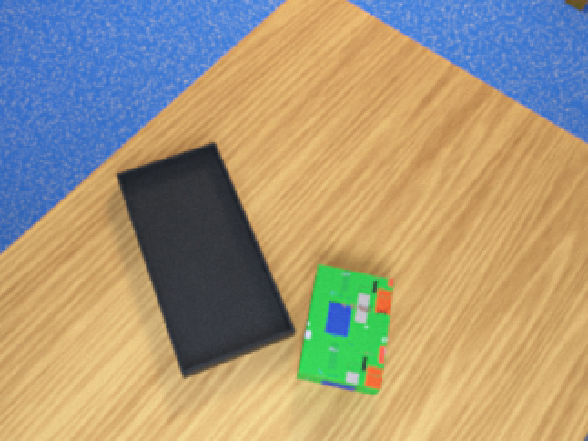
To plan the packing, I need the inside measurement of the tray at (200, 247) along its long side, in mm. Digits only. 264
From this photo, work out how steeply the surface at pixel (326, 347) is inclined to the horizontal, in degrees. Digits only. 0
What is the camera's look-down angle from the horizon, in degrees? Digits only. 64
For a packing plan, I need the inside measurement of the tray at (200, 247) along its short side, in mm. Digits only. 127
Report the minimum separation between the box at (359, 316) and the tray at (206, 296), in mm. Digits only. 10
